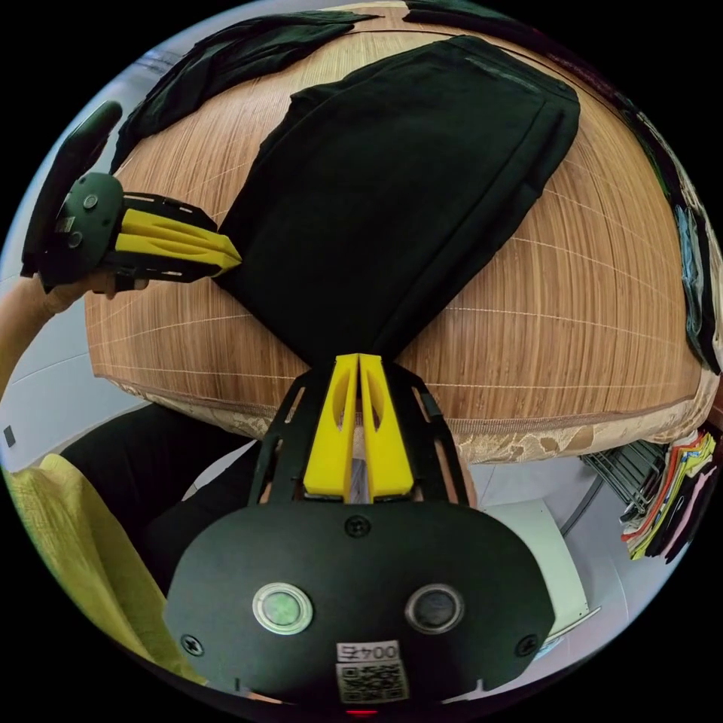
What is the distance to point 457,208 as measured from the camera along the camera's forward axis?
13.3 cm

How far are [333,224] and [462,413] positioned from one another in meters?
0.212

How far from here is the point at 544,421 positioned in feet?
0.558

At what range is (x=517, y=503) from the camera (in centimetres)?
84.3

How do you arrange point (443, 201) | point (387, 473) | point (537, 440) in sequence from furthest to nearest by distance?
point (537, 440)
point (443, 201)
point (387, 473)

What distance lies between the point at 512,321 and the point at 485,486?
1069 millimetres

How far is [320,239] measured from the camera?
165 millimetres

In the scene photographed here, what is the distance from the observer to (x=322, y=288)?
0.577 ft

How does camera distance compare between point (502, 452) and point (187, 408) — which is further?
point (187, 408)

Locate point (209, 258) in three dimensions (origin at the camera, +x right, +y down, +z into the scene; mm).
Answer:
(-144, -102, 150)

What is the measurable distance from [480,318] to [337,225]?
0.151 m

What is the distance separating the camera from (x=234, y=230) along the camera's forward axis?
17.7 centimetres

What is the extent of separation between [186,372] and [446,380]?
34.4cm

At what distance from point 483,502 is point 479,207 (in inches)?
50.37

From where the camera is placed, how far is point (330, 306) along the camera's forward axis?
0.178 metres

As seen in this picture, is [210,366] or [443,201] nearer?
[443,201]

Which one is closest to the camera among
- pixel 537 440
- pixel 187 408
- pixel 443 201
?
pixel 443 201

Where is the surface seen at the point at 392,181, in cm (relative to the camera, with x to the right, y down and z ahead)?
(2.5, -15.8, 13.6)

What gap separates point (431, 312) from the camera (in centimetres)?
16.2

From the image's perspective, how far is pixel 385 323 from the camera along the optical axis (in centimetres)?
17.1

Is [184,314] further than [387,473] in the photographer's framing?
Yes

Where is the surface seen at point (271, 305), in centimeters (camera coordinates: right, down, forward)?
(-9.0, -6.1, 19.0)

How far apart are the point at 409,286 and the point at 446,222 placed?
6.4 centimetres
